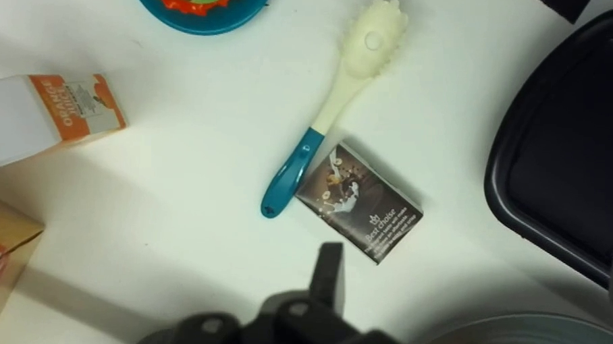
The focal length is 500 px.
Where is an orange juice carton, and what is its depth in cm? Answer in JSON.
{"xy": [47, 117], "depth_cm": 25.6}
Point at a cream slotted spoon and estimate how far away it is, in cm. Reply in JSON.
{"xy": [345, 90], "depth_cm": 32.0}
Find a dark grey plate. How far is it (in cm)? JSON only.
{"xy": [553, 332], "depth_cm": 35.4}
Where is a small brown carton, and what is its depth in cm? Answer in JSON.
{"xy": [360, 204], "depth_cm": 32.8}
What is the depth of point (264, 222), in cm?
35.3
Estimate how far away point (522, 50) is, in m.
0.318
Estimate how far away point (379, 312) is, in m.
0.370
